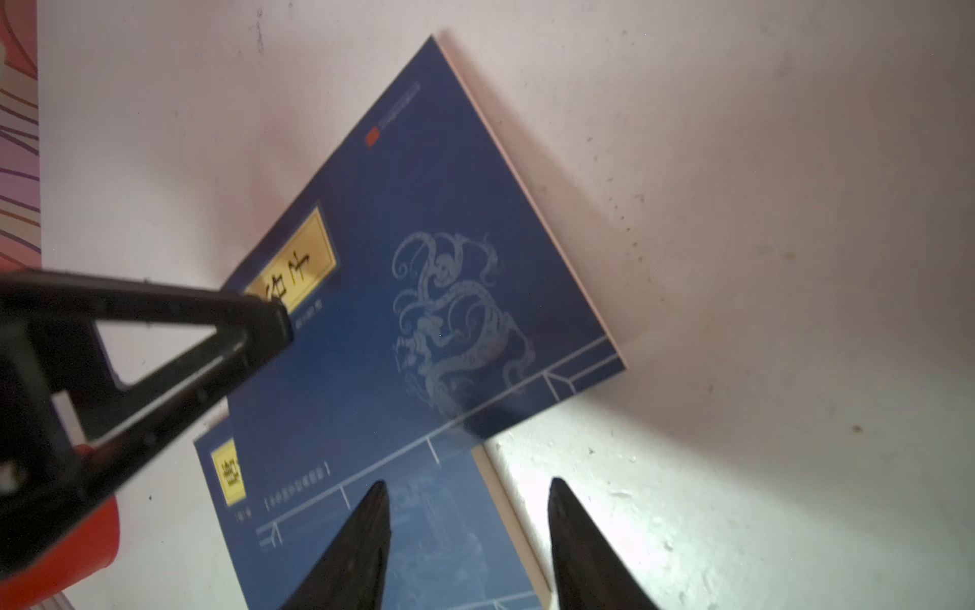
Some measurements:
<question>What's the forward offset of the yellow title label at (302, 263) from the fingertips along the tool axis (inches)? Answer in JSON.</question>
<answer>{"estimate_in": 3.9}</answer>
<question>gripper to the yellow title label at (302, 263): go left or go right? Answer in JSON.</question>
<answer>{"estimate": "left"}</answer>
